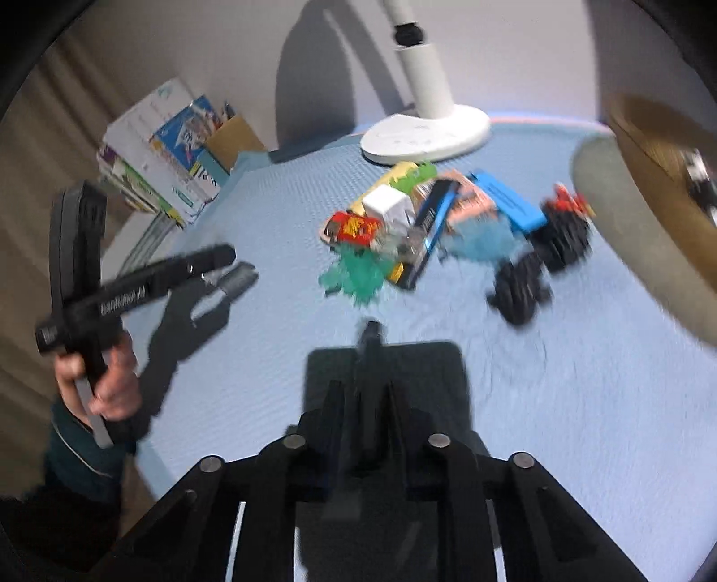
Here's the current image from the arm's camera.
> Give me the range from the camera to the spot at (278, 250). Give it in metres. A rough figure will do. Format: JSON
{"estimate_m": 0.26}
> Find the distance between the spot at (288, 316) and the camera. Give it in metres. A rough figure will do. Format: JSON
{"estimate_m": 0.21}
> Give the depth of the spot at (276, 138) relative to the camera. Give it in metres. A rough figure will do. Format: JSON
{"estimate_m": 0.47}
